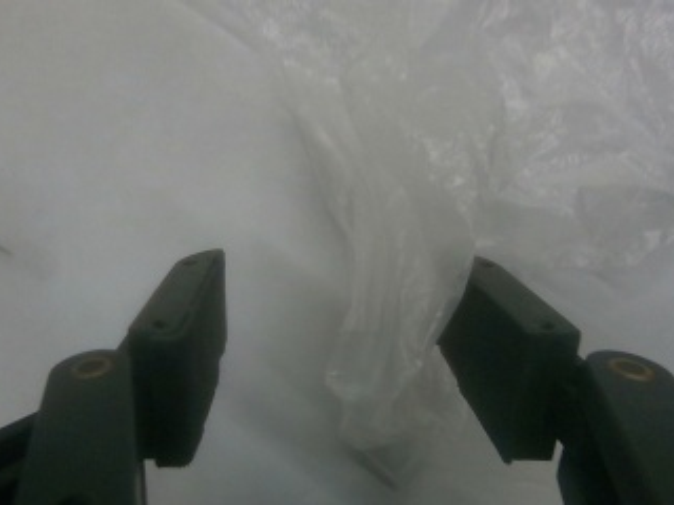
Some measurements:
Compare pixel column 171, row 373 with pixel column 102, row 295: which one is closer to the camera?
pixel column 171, row 373
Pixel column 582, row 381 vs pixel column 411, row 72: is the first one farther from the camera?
no
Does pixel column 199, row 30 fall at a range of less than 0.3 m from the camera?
yes
